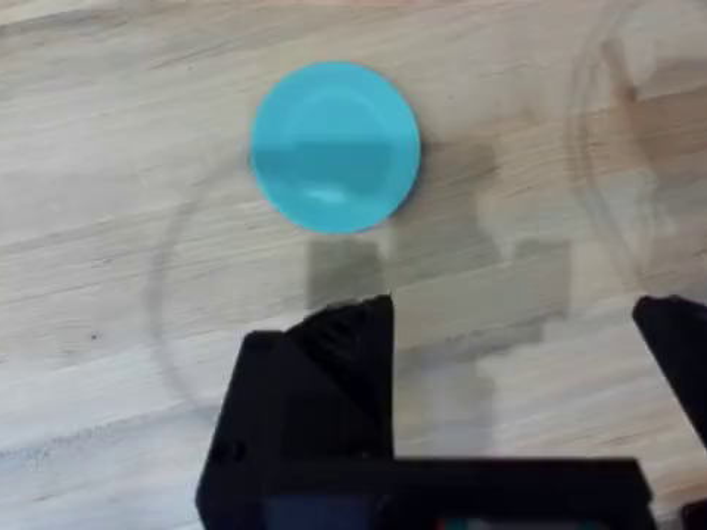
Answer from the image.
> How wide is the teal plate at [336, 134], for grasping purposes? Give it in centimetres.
Approximately 11.6 cm
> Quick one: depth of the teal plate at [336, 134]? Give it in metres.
Approximately 0.370 m
